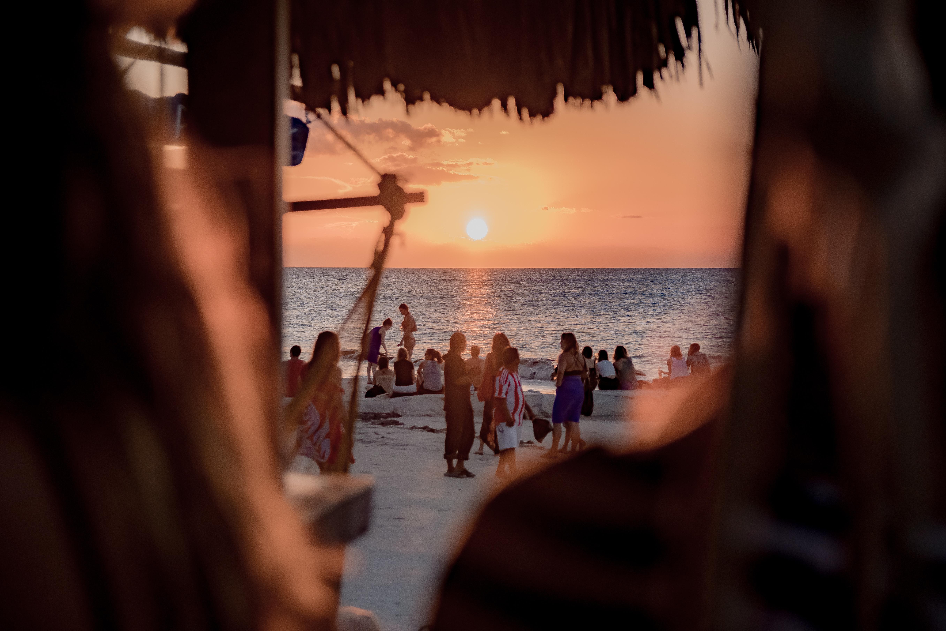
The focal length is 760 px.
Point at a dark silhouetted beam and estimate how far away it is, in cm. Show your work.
Pixel: (352, 202)
Opposite edges: (289, 207), (424, 197)
Span in the image = sqrt((424 - 289)^2 + (207 - 197)^2) = 135 px
Actual span: about 78.0 cm
Depth = focal length * actual span / span in the image = 760 * 78.0 / 135 = 439.1 cm
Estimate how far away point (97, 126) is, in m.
2.197
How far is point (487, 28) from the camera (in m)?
3.847
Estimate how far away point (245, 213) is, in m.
3.357
